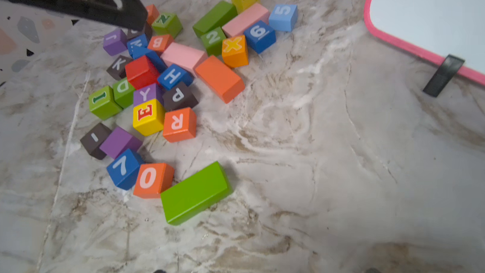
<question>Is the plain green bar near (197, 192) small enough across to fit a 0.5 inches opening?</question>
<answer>no</answer>
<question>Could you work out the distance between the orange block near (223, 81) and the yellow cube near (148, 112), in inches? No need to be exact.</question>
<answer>4</answer>
